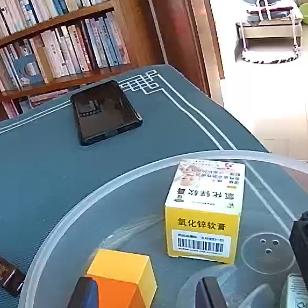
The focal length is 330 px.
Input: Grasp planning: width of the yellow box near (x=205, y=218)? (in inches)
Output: 1.7
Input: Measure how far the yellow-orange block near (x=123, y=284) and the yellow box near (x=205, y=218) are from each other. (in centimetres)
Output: 5.9
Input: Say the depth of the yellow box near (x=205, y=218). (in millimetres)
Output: 185
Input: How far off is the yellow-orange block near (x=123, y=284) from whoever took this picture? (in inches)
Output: 6.7
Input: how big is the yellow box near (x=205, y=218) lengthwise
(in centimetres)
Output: 6.3
